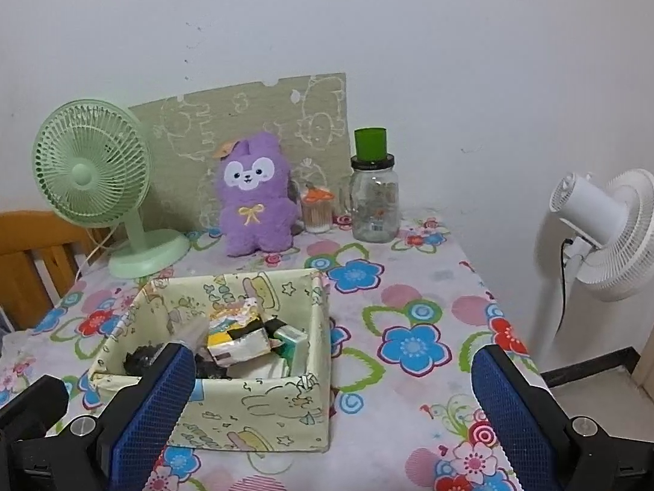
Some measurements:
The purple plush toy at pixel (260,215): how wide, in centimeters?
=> 12.1 centimeters.
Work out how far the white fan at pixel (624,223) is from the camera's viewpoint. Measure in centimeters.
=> 55.1 centimeters.
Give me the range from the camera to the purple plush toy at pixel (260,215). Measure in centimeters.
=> 60.4 centimeters.
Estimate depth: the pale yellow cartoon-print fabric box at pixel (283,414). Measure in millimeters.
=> 253 millimeters.
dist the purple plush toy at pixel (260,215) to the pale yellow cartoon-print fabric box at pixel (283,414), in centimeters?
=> 40.0 centimeters.
